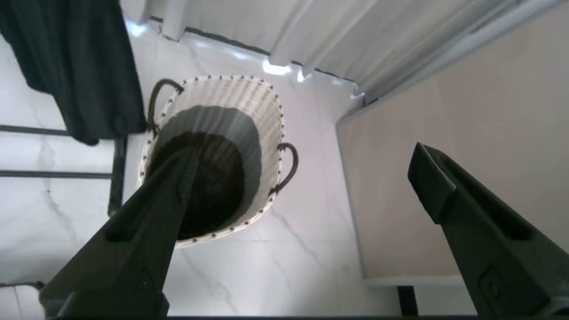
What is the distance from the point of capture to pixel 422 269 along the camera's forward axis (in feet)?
3.51

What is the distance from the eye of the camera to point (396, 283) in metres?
1.17

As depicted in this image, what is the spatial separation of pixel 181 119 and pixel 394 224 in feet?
3.00

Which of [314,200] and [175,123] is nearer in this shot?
[175,123]

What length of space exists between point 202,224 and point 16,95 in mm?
723

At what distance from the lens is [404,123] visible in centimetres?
118.7

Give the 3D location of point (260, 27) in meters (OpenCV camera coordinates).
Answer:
(-0.084, -0.600, 1.282)

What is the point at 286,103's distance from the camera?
4.625 feet

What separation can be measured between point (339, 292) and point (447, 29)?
1.19m

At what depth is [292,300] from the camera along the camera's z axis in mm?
1100

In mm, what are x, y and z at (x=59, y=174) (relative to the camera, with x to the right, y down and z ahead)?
(-693, 43, 897)

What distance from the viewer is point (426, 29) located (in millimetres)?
1216

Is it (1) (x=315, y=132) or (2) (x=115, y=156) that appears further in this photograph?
(1) (x=315, y=132)

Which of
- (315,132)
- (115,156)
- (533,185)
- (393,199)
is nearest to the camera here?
(533,185)

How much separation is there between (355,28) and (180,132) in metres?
0.88

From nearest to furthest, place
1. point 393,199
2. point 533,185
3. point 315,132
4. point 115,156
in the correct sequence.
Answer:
1. point 533,185
2. point 115,156
3. point 393,199
4. point 315,132

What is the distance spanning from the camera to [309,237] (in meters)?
1.22

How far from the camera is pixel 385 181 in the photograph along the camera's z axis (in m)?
1.23

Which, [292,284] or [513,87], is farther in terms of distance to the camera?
[292,284]

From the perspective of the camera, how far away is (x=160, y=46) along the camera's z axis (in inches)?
47.61

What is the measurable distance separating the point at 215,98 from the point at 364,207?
84.2 cm

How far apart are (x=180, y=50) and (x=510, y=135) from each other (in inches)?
49.99

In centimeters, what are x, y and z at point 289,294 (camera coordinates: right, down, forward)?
(3.7, 51.5, 110.4)
